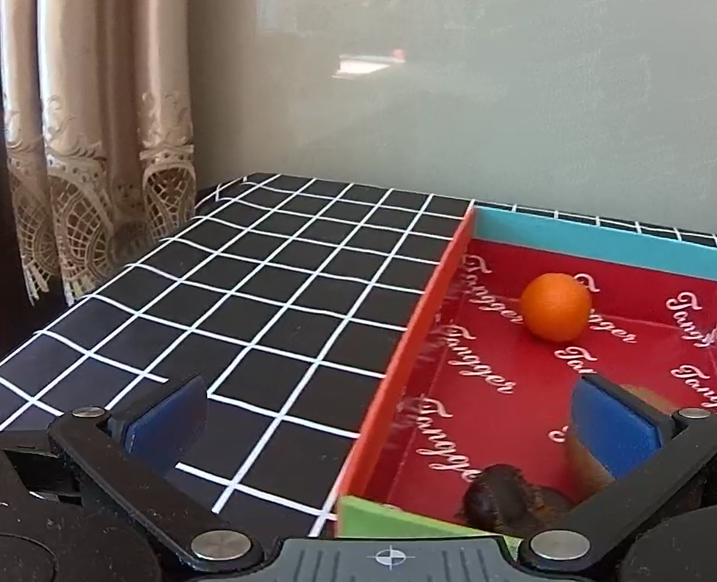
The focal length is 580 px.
Quick sanity check: pixel (640, 263) more than 6in out from the camera?
A) Yes
B) No
A)

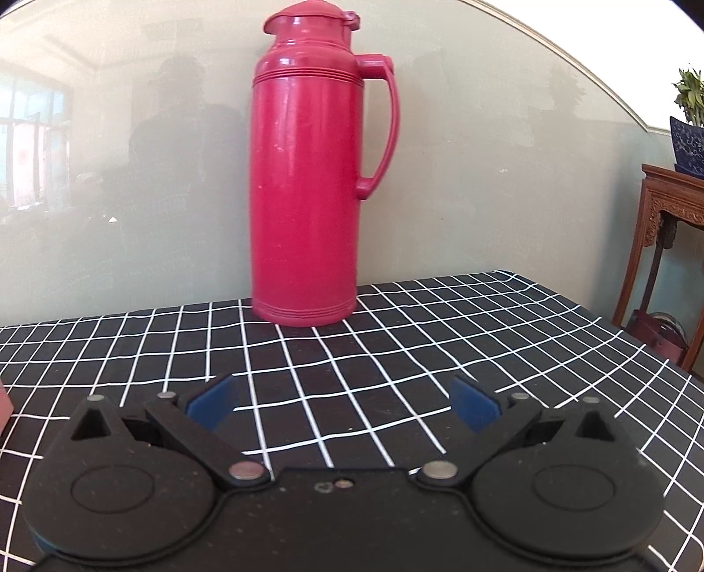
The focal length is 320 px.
Quick sanity check: pixel (436, 53) more than 7in out from the camera?
A) Yes
B) No
A)

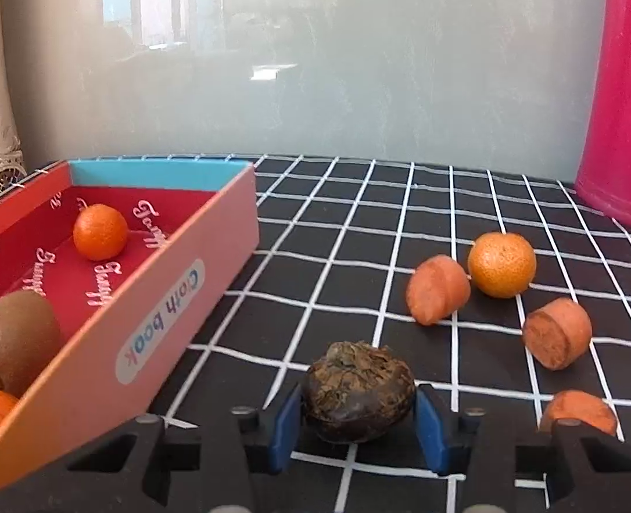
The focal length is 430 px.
Quick sanity check: pixel (258, 264) more than 5.6in out from the camera?
A) Yes
B) No
A)

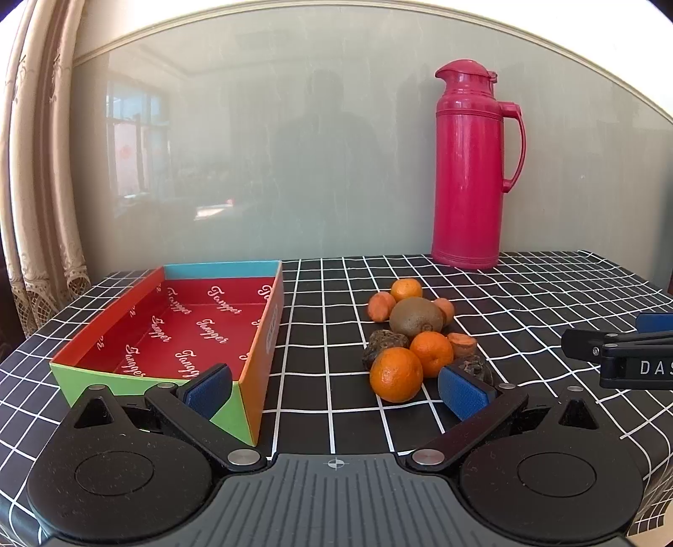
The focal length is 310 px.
Quick sanity check: pixel (332, 282) more than 40in out from the camera?
A) No
B) Yes
A)

